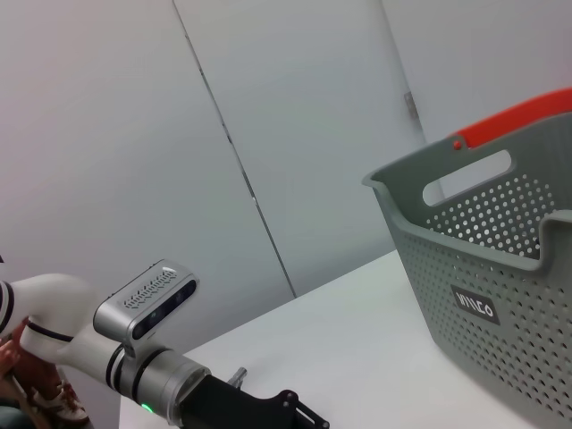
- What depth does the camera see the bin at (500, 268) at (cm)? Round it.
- Roughly 36cm.
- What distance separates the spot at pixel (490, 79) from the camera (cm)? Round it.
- The depth is 71cm.
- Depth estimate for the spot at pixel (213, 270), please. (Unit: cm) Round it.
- Looks like 92cm.
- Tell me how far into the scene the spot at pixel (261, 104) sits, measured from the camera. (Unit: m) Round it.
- The camera is 0.87m from the spot at pixel (261, 104).
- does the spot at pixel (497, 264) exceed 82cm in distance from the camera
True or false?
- False
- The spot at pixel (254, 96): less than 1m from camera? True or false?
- True
